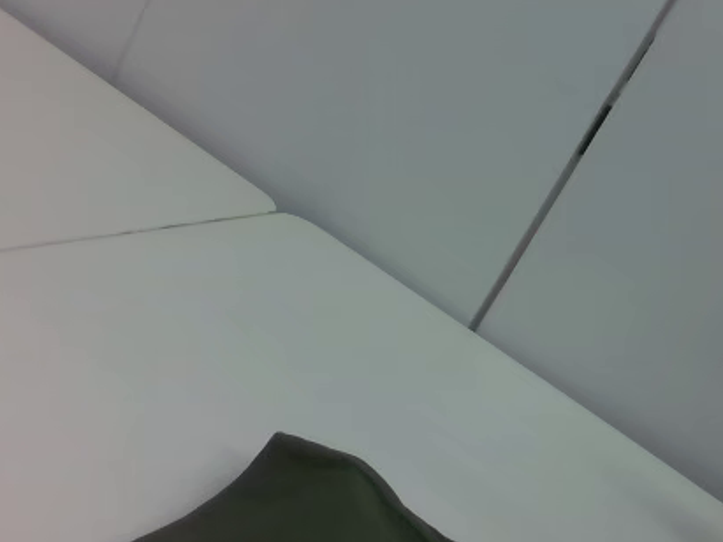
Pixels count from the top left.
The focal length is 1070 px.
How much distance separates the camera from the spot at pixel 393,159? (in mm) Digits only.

843

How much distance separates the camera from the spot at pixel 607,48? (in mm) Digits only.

766

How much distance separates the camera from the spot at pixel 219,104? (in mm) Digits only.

896

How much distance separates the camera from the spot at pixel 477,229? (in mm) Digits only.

824

